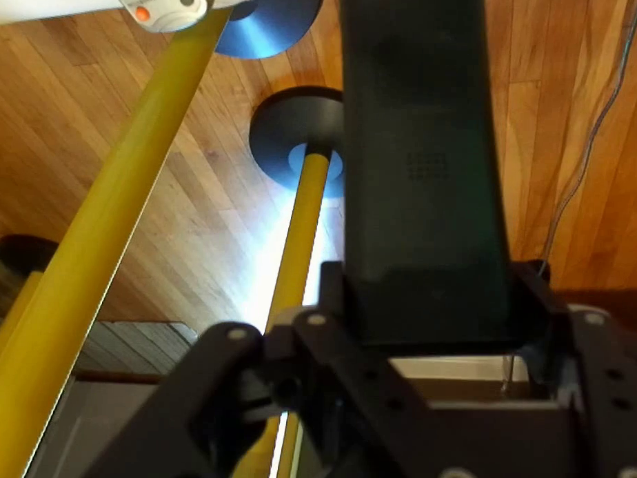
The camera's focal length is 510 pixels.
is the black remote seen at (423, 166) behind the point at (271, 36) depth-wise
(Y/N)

N

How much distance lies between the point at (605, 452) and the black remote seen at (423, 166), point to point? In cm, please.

Estimated: 9.3 centimeters.

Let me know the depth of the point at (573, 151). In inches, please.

Roughly 45.0 inches.

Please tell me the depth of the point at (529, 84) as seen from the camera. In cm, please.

Somewhere near 101.7 centimeters.

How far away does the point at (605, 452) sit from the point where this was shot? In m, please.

0.073 meters, roughly.

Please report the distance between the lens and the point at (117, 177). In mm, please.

Maybe 595 millimeters.

